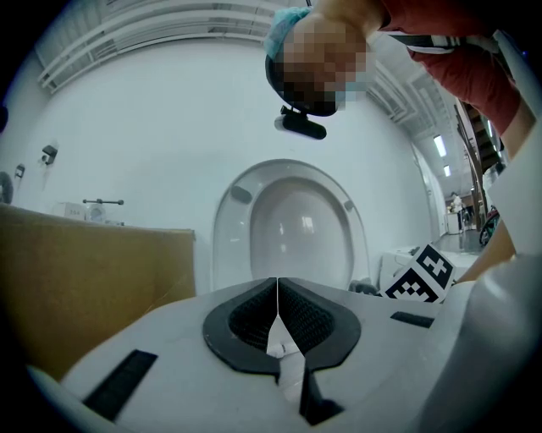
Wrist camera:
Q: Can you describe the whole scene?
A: The gripper's dark jaws point toward a white toilet against a plain white wall, with a brown cardboard box on the left and a black-and-white patterned marker block on the right. A person in a red top, wearing something on their head and with their face blurred out, leans in from the top. Behind them on the right is a larger indoor space with bright ceiling lights.
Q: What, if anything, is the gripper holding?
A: The gripper doesn't appear to be holding anything.
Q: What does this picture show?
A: A fisheye view from a gripper shows its dark jaws in front of a white toilet with its lid up, with a person in a red top leaning in from above.
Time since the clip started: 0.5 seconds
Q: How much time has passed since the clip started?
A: 0.5 seconds have passed since the clip started.
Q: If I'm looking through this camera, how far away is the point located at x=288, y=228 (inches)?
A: 9.9 inches
